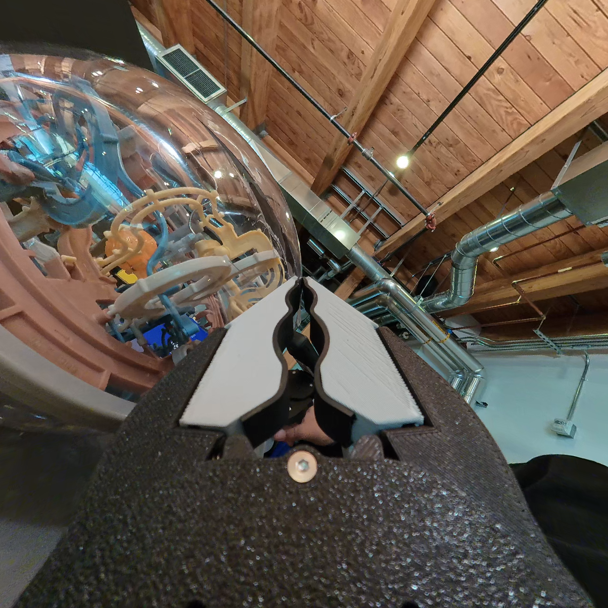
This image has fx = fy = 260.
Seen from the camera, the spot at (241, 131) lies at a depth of 283.2 cm.
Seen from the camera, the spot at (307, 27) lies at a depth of 235.5 cm.
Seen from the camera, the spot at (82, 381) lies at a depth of 9.9 cm.
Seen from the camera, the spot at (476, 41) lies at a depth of 177.5 cm.
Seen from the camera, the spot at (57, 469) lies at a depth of 13.7 cm.
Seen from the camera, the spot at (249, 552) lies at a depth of 4.1 cm.
